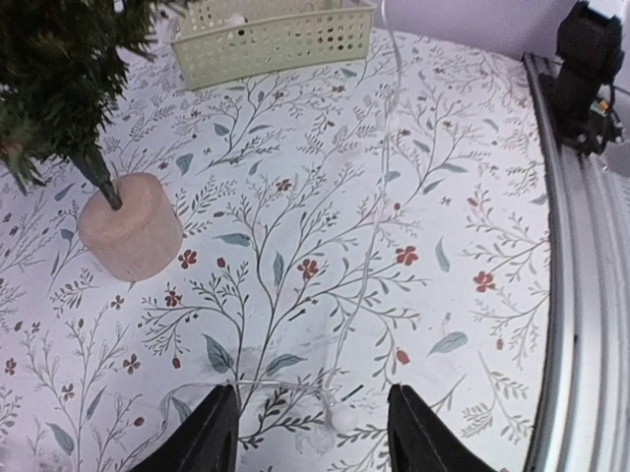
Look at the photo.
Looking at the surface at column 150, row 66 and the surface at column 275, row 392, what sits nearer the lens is the surface at column 275, row 392.
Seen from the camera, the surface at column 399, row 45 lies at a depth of forty-eight centimetres.
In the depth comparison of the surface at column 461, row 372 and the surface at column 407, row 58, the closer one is the surface at column 461, row 372.
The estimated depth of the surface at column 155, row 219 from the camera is twenty-two centimetres.
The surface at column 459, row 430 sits sixteen centimetres from the camera.
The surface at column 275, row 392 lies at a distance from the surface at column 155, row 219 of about fourteen centimetres.
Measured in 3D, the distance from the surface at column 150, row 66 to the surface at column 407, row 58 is forty-four centimetres.
